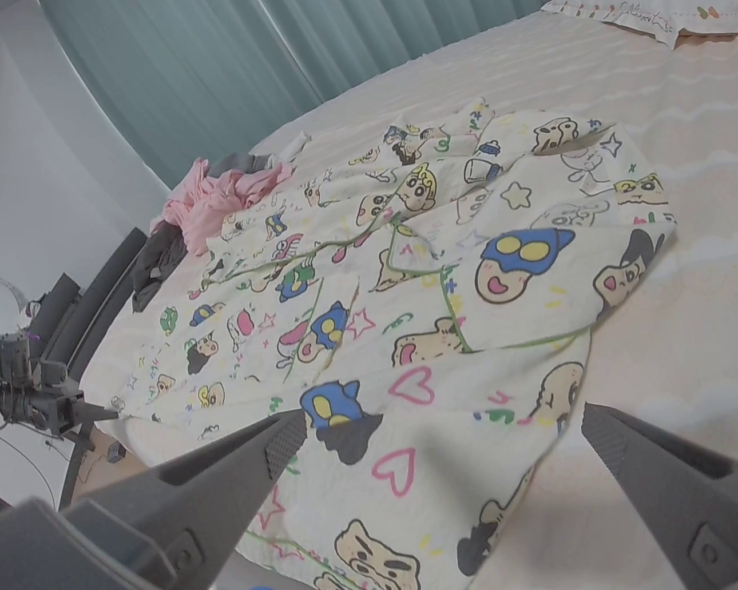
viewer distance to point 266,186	60 centimeters
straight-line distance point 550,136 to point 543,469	23 centimeters
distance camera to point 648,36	23 centimeters
